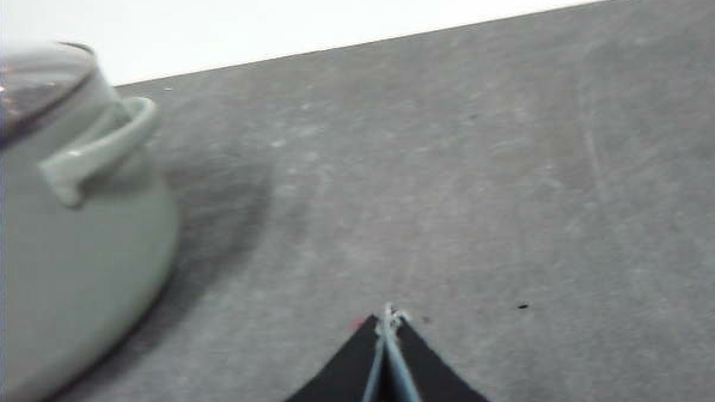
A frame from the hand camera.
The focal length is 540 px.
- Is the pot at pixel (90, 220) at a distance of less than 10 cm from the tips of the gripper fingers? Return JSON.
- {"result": false}
